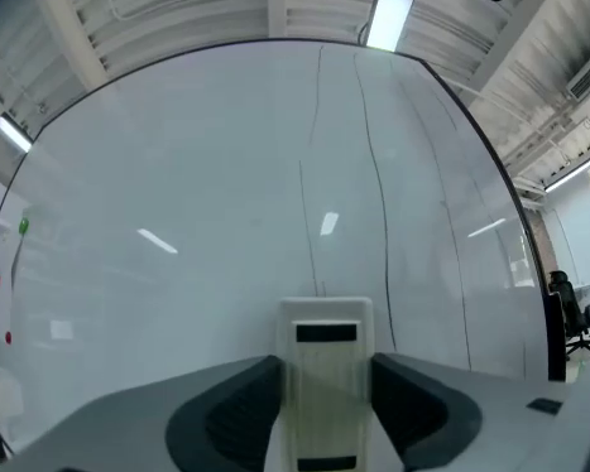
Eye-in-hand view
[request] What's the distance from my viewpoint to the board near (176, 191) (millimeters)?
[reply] ~196 millimeters
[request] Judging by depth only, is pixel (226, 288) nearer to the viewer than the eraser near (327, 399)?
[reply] no
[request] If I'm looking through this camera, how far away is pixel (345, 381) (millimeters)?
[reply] ~82 millimeters
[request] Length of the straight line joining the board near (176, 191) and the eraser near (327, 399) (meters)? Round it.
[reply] ~0.23 meters
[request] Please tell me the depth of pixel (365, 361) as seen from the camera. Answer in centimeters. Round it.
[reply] ~8 centimeters
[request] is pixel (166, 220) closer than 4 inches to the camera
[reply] no
